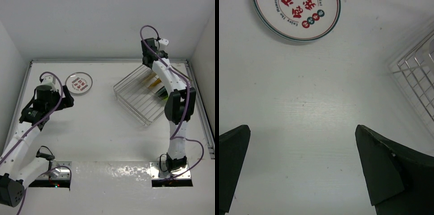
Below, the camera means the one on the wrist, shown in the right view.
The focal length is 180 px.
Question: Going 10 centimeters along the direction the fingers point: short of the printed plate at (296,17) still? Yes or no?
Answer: yes

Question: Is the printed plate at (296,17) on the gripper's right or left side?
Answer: left

